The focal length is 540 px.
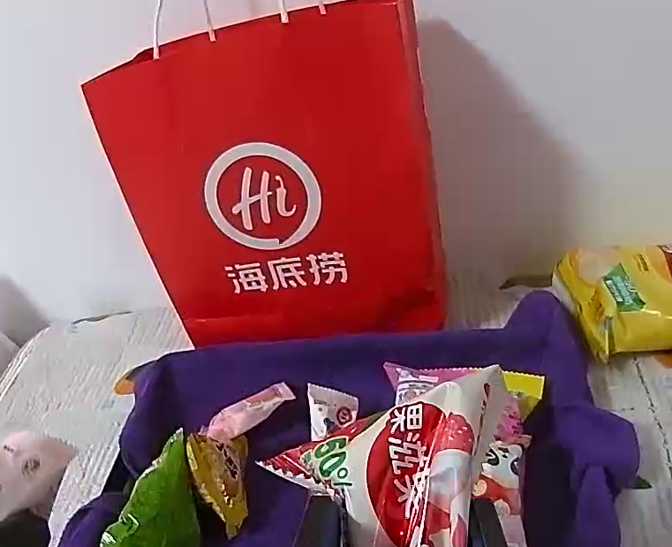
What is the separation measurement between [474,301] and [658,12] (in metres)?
0.317

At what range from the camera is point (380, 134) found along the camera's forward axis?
344 mm

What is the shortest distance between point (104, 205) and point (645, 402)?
541 millimetres

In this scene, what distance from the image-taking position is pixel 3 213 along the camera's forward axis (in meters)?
0.567

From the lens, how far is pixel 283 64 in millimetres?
326

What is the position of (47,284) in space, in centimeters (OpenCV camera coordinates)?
(-36.1, 0.0, 61.4)

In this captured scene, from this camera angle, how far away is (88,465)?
0.411 metres

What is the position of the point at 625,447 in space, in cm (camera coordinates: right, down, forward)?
(17.0, 9.8, 27.5)

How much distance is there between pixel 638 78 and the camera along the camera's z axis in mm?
400

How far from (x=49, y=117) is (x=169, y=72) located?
249mm

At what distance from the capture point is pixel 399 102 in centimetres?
33.1

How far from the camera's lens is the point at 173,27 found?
43.9 centimetres

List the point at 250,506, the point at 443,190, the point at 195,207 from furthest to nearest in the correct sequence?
the point at 443,190, the point at 195,207, the point at 250,506

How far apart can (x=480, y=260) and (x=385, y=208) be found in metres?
0.181

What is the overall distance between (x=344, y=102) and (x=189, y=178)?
0.406 feet

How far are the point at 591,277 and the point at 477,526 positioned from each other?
1.185 feet

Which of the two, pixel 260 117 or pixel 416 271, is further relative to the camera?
pixel 416 271

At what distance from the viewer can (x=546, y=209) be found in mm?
479

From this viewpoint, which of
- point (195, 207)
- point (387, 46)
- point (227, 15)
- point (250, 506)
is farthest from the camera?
point (227, 15)

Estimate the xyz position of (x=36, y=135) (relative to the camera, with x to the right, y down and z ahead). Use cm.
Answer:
(-32.1, -16.0, 51.0)

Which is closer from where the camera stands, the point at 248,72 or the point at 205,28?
the point at 248,72

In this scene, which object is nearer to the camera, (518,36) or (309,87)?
(309,87)

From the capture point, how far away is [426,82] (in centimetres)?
43.9
